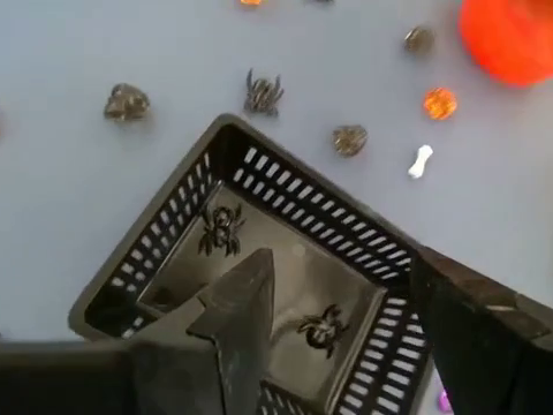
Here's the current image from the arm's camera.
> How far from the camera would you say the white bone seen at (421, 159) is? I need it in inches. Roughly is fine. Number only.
11
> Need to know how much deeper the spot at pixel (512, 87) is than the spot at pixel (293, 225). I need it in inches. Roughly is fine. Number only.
4
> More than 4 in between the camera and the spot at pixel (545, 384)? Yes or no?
No.
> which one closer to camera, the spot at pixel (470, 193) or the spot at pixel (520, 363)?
spot at pixel (520, 363)
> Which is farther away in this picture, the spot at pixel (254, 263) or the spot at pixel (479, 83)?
spot at pixel (479, 83)
